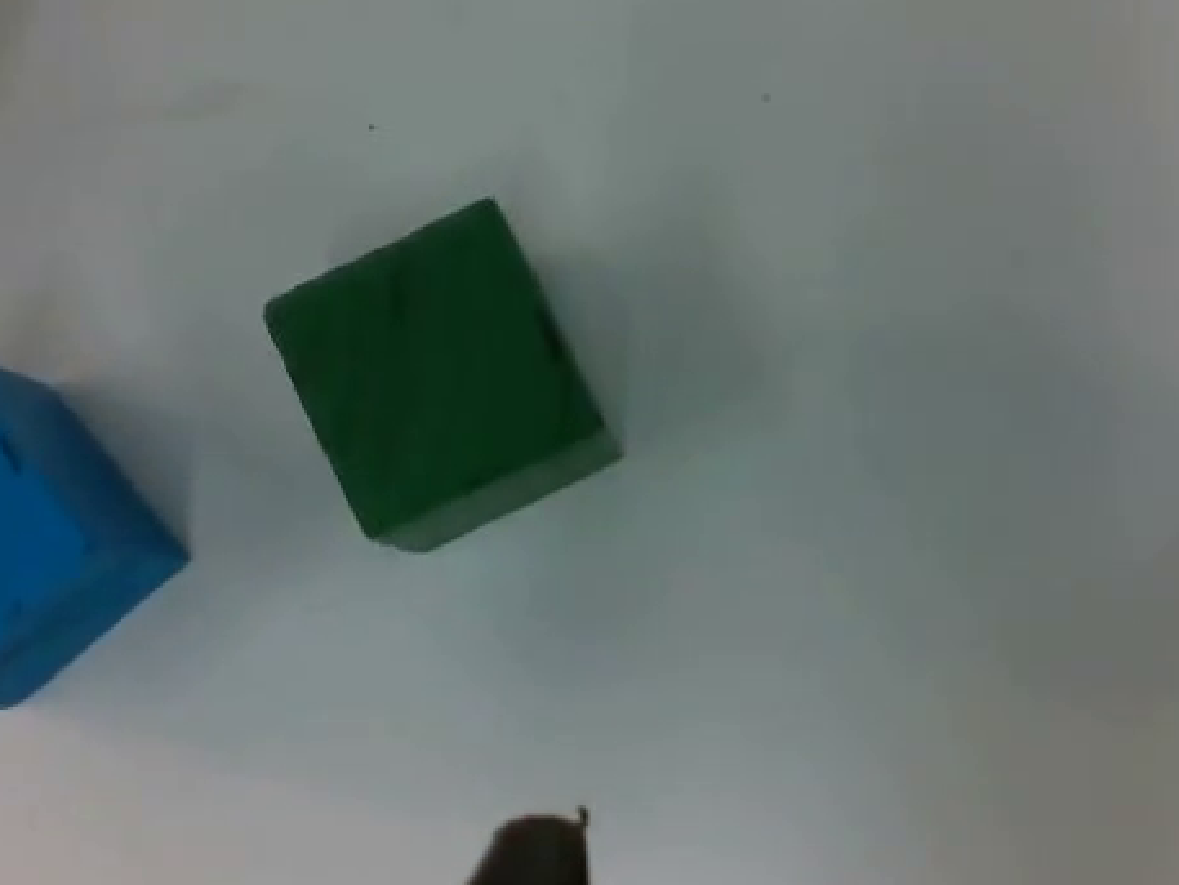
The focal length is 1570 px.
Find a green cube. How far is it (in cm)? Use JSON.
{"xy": [437, 377], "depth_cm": 29.0}
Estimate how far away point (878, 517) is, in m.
0.33
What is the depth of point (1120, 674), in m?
0.33
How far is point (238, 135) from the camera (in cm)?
35.0
